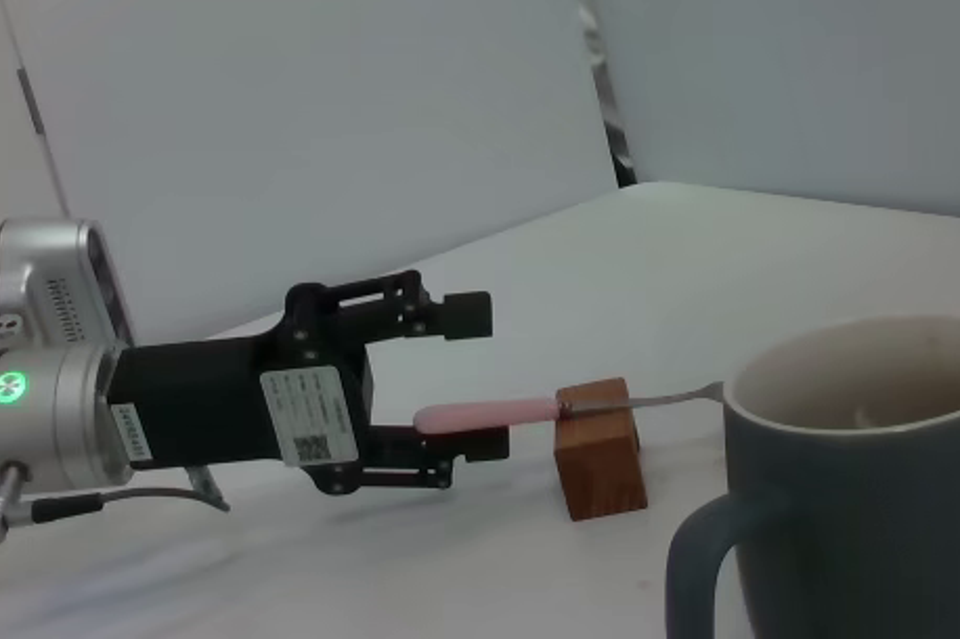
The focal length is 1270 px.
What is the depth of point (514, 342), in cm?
70.6
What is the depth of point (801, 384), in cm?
36.7
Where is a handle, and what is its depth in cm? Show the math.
Location: (437, 420)
Edges: (413, 422), (557, 410)
Size in the image = √((557 - 413)² + (422 - 410)²) = 144 px
Physical size ≈ 5.9 cm
Depth = focal length · physical size / size in the image = 1270 · 5.9 / 144 = 52.0 cm
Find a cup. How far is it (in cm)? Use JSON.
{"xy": [908, 501], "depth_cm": 30.7}
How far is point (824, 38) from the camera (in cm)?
78.5
